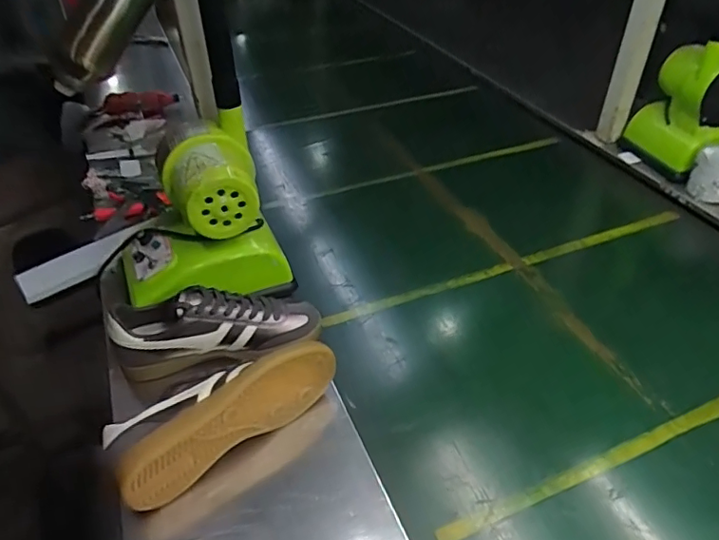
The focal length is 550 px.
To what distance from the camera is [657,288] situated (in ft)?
3.51

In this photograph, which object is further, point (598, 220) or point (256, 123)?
point (256, 123)

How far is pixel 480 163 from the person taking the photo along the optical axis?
3.816 ft

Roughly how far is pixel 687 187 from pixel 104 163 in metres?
1.17

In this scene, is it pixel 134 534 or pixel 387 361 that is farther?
pixel 387 361

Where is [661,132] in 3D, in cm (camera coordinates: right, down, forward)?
(59.3, -27.0, 106.3)

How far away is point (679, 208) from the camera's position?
1017 millimetres

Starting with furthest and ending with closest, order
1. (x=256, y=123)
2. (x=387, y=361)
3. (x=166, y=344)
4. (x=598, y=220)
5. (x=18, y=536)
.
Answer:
(x=256, y=123)
(x=598, y=220)
(x=18, y=536)
(x=387, y=361)
(x=166, y=344)

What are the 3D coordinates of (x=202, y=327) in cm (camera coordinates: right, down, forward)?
(-19.7, 7.2, 69.0)

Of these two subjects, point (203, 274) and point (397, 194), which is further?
point (397, 194)

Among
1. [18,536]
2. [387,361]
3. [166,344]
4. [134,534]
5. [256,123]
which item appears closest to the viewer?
[134,534]

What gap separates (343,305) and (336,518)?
350 millimetres

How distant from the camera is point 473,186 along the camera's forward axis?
117.6cm

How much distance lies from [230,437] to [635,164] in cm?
96.7

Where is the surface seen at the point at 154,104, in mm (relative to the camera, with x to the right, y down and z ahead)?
(-530, -428, 1419)

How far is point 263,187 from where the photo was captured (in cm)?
113.7

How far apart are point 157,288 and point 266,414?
0.920ft

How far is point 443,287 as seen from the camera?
87.0 cm

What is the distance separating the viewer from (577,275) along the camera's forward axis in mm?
1122

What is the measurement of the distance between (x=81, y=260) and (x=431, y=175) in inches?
26.82

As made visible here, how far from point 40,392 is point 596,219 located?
1629mm

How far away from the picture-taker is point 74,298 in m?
1.63

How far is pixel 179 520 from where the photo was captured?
0.60 meters
